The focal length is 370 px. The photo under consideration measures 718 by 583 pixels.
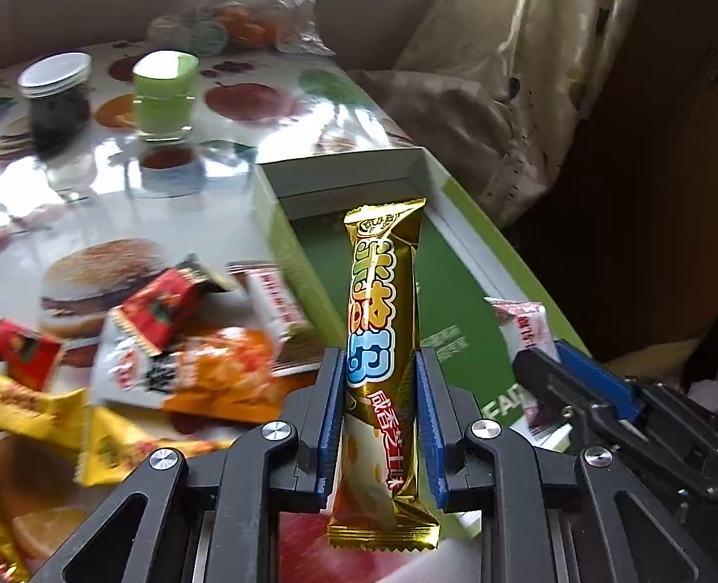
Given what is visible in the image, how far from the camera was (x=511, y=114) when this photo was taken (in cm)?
54.7

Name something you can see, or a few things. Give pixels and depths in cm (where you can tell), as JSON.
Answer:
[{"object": "open green box", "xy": [451, 294], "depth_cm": 25.7}, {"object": "silver lid", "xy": [56, 73]}, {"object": "green jar", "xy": [164, 91], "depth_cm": 22.6}, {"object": "long gold snack bar", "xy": [383, 317], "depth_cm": 11.8}, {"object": "curtain", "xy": [524, 39], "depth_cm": 45.7}, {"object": "clear plastic bag", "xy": [251, 3]}]

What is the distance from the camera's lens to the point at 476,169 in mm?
597

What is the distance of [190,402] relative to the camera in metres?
0.163

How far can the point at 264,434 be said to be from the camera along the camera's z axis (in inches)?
3.14

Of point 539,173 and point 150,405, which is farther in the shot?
point 539,173

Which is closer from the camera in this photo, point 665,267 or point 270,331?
point 270,331

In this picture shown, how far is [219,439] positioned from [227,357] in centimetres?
4.3

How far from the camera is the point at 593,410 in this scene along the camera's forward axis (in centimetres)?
11.4

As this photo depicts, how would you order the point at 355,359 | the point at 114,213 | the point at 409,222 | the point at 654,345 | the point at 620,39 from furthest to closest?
the point at 654,345
the point at 620,39
the point at 114,213
the point at 409,222
the point at 355,359

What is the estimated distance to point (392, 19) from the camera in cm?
56.5

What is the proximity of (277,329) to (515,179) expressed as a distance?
1.826ft

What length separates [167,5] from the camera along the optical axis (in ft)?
1.182

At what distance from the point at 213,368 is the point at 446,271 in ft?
0.571

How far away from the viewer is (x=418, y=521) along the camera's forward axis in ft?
0.298

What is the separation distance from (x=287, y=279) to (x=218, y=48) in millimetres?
353

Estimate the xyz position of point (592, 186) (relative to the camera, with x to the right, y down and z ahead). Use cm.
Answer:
(56.0, -24.4, 74.3)

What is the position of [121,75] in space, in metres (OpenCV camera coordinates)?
(-0.270, -0.233, 0.301)
